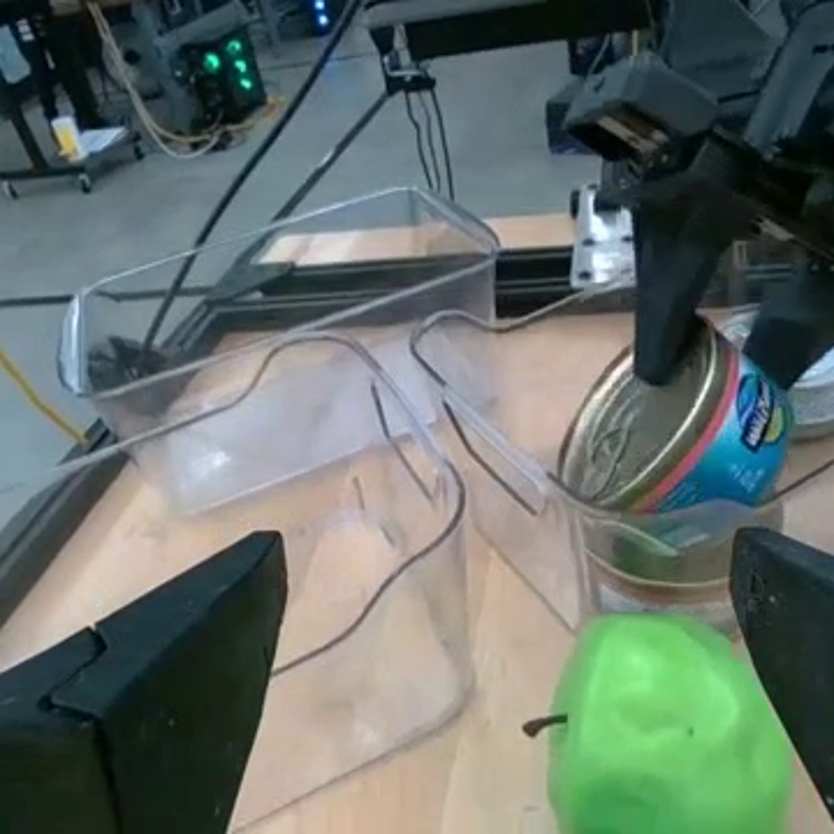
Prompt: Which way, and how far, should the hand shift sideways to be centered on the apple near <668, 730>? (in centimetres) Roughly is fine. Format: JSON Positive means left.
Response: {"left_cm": -5}

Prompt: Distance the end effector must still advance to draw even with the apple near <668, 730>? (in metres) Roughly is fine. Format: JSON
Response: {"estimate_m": 0.07}

